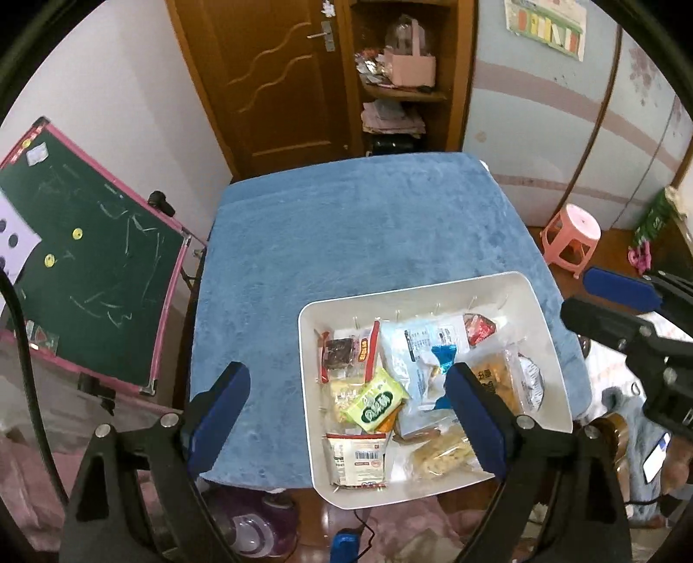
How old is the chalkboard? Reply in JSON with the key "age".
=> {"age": "can't tell from the photo"}
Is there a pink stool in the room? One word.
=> Yes
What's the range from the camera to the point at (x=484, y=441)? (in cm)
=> 6.9
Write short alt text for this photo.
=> A white bin of packaged snacks sits on a blue-covered table, with dark gripper arms in the foreground.
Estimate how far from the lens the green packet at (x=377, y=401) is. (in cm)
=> 27.6
